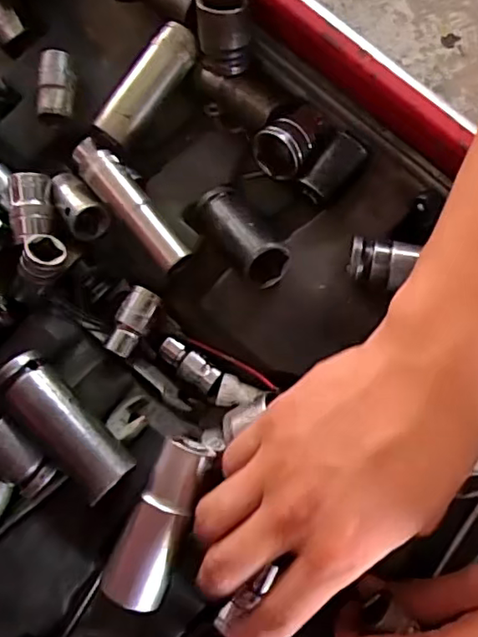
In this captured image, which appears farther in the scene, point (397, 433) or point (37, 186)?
point (37, 186)

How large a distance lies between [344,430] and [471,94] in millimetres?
970

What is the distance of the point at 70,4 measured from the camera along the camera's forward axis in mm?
350

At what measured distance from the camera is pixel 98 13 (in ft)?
1.16

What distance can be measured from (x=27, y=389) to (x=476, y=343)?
0.682ft

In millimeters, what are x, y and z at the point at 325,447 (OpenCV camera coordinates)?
(35, 52, 241)

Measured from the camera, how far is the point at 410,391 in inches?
8.98

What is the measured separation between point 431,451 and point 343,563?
5.4cm

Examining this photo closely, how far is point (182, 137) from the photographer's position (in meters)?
0.36

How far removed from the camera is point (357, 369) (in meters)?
0.25

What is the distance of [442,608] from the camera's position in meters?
0.27

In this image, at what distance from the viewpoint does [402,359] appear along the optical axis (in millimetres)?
232

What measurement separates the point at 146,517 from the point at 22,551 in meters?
0.07

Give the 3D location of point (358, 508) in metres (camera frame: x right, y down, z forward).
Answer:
(0.046, 0.072, 0.228)

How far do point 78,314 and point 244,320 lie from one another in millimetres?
95

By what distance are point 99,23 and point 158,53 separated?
2.05 inches

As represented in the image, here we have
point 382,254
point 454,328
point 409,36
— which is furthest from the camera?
point 409,36

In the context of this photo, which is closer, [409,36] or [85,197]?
[85,197]

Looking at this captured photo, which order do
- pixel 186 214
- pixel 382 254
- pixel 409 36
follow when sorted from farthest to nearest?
pixel 409 36, pixel 186 214, pixel 382 254

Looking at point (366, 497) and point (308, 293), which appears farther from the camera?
point (308, 293)

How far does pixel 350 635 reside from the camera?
0.861 ft

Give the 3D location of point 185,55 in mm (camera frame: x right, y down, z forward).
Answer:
(-31, -151, 336)

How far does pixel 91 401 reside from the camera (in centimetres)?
32.3
